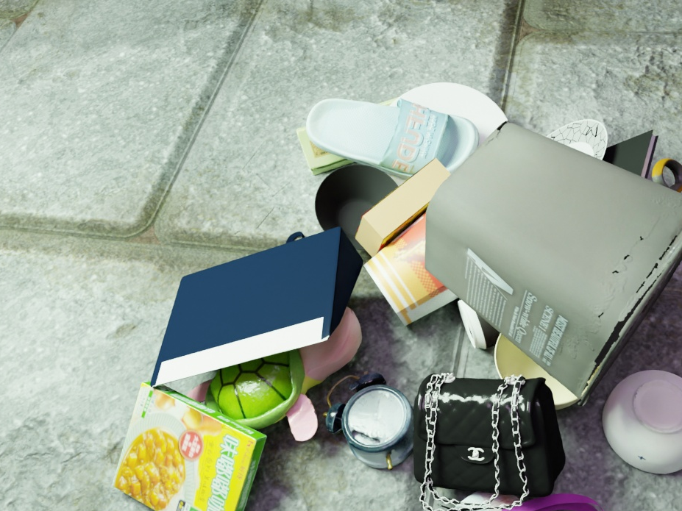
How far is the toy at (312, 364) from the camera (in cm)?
81.7
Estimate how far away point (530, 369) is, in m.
0.74
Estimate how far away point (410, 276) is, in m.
0.80
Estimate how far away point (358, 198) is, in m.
0.92
